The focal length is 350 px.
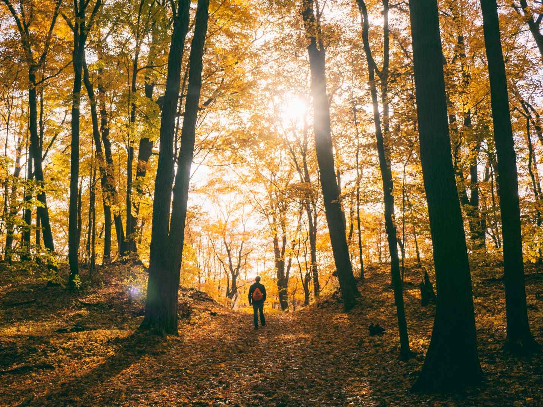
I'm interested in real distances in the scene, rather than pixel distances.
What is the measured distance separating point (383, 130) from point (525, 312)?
462cm

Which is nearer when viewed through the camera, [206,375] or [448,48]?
[206,375]

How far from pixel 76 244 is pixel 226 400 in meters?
9.41

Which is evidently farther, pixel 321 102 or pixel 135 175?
pixel 135 175

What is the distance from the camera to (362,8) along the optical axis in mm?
8021

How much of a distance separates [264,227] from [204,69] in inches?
382

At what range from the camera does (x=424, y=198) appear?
32.7ft

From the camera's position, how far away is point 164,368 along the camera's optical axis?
6812 millimetres

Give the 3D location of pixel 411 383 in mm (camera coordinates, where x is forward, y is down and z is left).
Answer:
(5642, 2859, -2215)

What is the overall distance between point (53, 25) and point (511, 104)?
18528mm

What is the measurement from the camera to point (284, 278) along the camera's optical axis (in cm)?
2151

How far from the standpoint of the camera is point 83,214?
25180 mm

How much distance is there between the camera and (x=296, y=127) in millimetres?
18970

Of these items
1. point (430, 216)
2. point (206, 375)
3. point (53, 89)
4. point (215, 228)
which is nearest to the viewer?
point (430, 216)

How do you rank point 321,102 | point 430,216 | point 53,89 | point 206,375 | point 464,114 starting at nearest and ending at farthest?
1. point 430,216
2. point 206,375
3. point 464,114
4. point 321,102
5. point 53,89

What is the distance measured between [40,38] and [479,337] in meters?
15.4

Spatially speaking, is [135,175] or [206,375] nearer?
[206,375]

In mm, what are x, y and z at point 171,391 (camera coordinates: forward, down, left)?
(5705, 3141, 1684)

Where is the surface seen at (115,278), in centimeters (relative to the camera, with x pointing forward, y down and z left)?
(1453, 321, 671)

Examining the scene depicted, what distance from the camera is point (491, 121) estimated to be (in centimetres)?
1003

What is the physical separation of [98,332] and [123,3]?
1142cm

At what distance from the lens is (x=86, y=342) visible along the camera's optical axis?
7796 millimetres

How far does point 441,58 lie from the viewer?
5.68 meters
